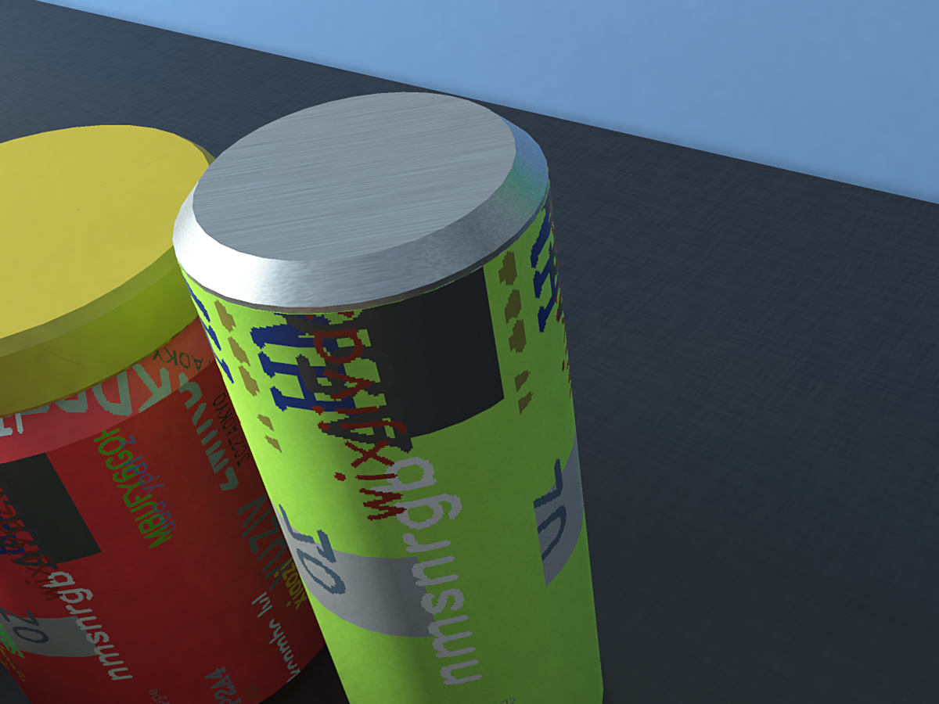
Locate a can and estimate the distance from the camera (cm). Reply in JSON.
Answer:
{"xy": [406, 391], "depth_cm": 13.3}

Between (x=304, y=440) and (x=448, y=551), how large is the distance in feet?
0.096

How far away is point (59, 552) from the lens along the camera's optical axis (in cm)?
18.3

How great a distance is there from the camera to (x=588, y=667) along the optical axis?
197 millimetres

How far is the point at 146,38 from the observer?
0.574m

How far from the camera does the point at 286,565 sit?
21.5 centimetres

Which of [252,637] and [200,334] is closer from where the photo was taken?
[200,334]

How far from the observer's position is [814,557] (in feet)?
0.795

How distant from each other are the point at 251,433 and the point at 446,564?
3.5 centimetres

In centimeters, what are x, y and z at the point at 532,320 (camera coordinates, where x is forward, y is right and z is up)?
(13.9, 0.9, 0.4)

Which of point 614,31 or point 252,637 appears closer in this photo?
point 252,637

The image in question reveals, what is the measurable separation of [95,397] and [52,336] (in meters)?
0.014

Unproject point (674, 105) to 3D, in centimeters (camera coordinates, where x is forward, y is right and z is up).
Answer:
(40.8, 8.2, 9.8)

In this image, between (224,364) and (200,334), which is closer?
(224,364)

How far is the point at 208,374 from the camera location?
18.2 cm

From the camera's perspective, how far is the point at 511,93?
46.0 centimetres

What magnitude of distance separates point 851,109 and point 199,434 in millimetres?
274

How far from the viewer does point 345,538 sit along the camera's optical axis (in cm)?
15.3
